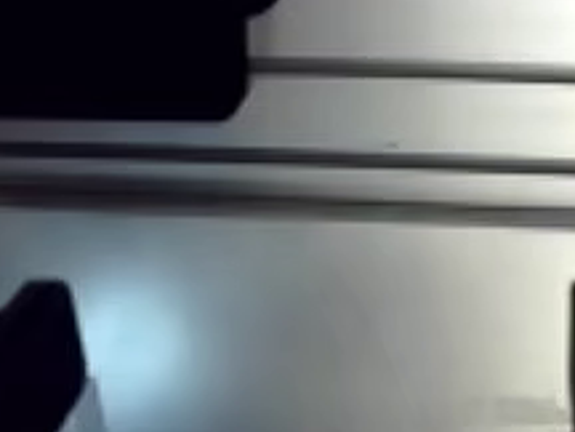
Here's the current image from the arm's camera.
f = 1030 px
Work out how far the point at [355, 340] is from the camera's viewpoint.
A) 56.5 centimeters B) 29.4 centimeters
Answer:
A
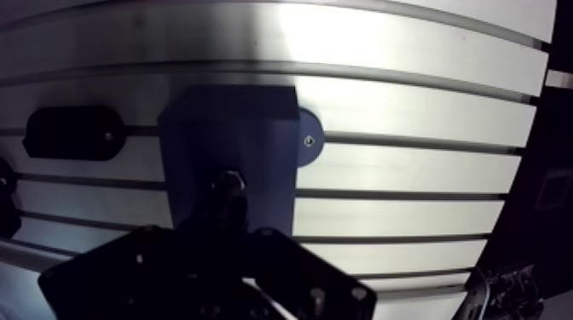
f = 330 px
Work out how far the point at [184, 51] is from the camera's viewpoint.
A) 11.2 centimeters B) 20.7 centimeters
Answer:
B
